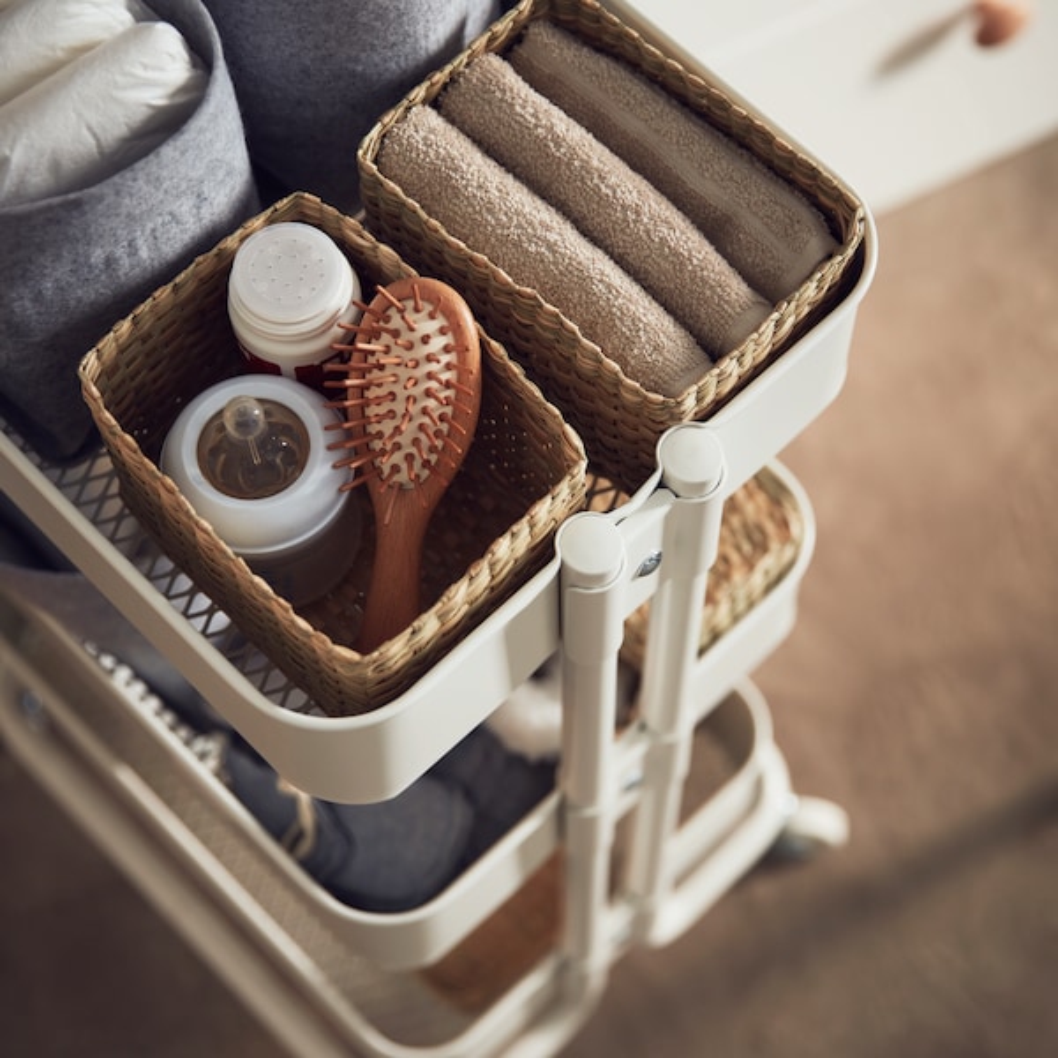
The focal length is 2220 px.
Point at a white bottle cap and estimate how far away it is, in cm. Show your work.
Position in the image: (268, 510)
Edge pixels: (193, 401), (320, 533)
Span in the image = sqrt((320 - 193)^2 + (533 - 401)^2) = 183 px
Actual span ≈ 7.1 cm
Distance = focal length * actual span / span in the image = 2220 * 7.1 / 183 = 86.1 cm
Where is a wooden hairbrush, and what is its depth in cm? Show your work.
Position in the image: (406, 431)
Edge pixels: (378, 646), (420, 279)
Span in the image = sqrt((420 - 378)^2 + (646 - 279)^2) = 369 px
Actual span ≈ 14.1 cm
Distance = focal length * actual span / span in the image = 2220 * 14.1 / 369 = 84.8 cm
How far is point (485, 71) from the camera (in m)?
0.909
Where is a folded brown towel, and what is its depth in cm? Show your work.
Position in the image: (540, 251)
Edge pixels: (395, 127), (695, 378)
Span in the image = sqrt((695 - 395)^2 + (378 - 127)^2) = 391 px
Actual span ≈ 15.5 cm
Distance = focal length * actual span / span in the image = 2220 * 15.5 / 391 = 88.0 cm
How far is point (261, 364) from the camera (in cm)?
88.2
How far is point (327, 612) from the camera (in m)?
0.955
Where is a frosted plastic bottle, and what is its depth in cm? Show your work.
Position in the image: (268, 480)
Edge pixels: (210, 387), (332, 586)
Span in the image = sqrt((332 - 210)^2 + (586 - 387)^2) = 233 px
Actual span ≈ 9.2 cm
Distance = focal length * actual span / span in the image = 2220 * 9.2 / 233 = 87.7 cm
